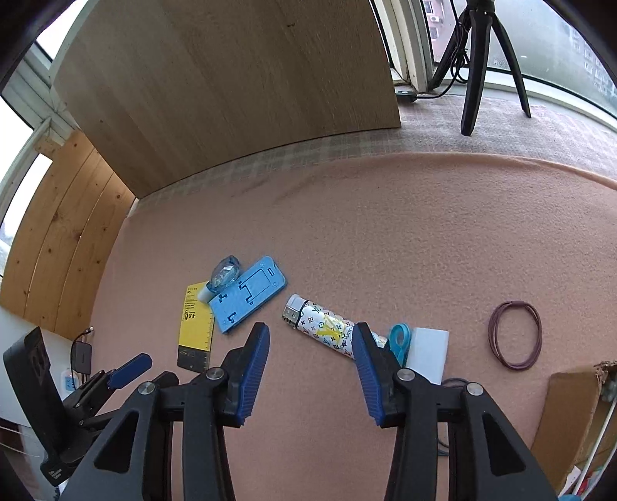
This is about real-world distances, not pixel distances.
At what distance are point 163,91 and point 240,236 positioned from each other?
25.6 cm

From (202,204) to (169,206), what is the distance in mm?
102

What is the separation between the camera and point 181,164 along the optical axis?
344 mm

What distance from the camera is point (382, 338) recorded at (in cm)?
15.4

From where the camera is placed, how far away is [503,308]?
0.416 feet

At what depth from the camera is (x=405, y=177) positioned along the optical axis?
0.20 metres

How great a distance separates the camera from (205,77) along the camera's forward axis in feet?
0.68

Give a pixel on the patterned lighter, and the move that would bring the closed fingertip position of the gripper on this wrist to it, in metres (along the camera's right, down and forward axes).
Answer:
[322, 327], offset (0.008, 0.007, 0.039)

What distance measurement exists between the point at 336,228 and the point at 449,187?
0.373 ft

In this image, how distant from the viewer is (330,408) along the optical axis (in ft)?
0.50

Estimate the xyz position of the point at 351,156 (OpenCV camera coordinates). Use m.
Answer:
(0.047, -0.122, 0.240)

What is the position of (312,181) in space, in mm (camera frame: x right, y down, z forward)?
(3, -90, 240)

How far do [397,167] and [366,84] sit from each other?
104mm

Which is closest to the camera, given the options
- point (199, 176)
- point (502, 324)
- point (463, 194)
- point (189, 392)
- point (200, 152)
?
point (189, 392)

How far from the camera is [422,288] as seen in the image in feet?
0.53

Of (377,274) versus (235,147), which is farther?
(235,147)

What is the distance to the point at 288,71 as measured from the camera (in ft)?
0.65

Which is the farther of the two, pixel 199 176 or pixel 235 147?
pixel 199 176
